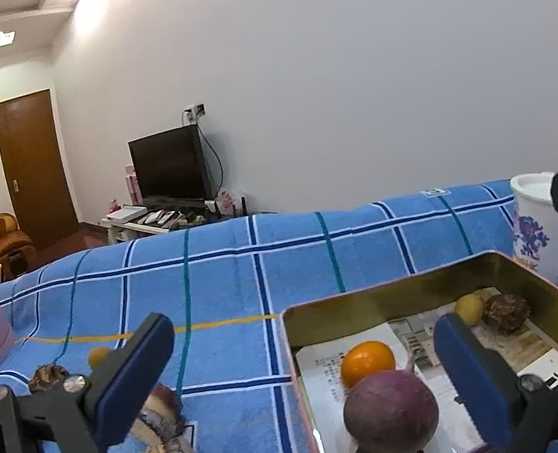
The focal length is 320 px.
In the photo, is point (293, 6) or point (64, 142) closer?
point (293, 6)

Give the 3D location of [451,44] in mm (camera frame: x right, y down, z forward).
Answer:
(621, -678, 888)

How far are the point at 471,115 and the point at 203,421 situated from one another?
3.974 ft

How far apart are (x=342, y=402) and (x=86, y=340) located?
0.273 metres

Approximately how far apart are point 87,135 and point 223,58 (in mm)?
2234

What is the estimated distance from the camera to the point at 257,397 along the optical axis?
0.661 ft

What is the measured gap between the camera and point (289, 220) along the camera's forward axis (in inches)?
14.08

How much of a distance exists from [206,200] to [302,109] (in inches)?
30.26

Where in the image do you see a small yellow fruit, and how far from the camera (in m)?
(469, 308), 0.211 m

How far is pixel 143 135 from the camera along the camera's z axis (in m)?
2.201

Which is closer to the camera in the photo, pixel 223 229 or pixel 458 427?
pixel 458 427

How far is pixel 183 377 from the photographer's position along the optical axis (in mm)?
230

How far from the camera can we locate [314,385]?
201 millimetres

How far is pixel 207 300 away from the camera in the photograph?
1.016ft

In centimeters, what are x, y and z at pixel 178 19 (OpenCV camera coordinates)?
(-65.7, -129.0, 159.4)

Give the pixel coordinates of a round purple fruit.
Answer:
(390,410)

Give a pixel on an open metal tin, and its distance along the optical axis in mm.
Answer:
[413,287], 235 mm

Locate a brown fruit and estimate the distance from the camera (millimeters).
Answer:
(505, 313), 187 millimeters

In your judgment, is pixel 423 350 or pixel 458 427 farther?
pixel 423 350

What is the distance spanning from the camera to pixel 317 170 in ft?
4.742

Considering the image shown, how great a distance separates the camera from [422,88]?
102.8cm
